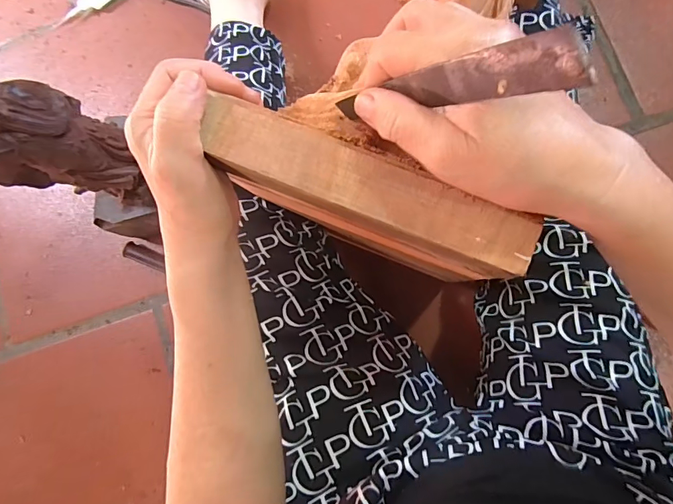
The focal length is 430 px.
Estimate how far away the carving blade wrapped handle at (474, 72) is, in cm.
18.8
